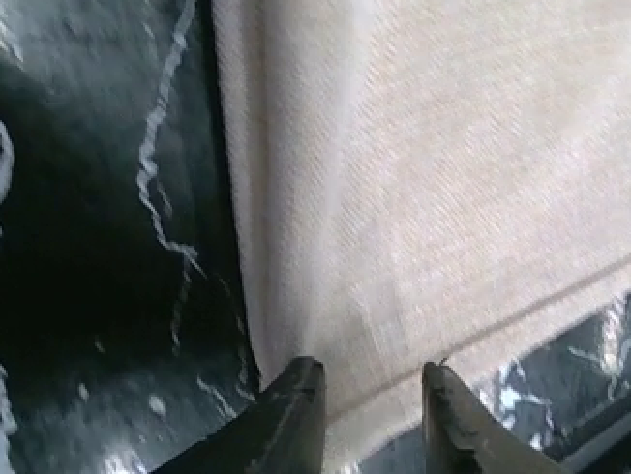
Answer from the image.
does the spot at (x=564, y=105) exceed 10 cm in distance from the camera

Yes

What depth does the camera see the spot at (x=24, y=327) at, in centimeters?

12.4 cm

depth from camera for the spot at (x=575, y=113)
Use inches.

7.2 in

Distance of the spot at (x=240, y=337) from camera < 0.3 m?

Yes

